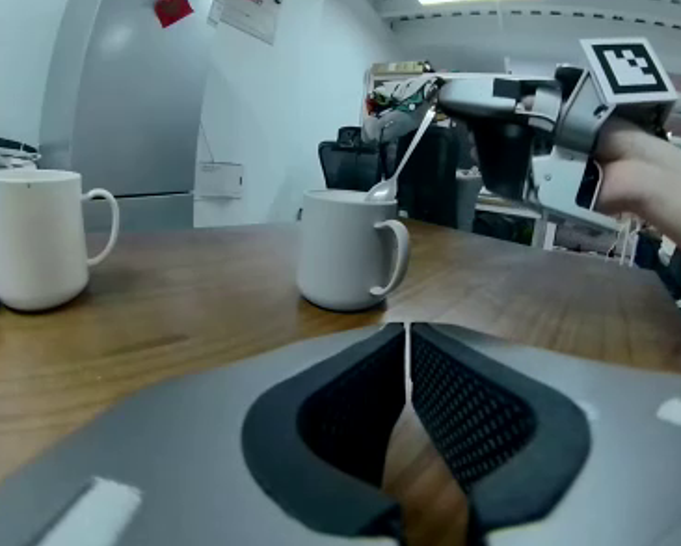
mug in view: Yes
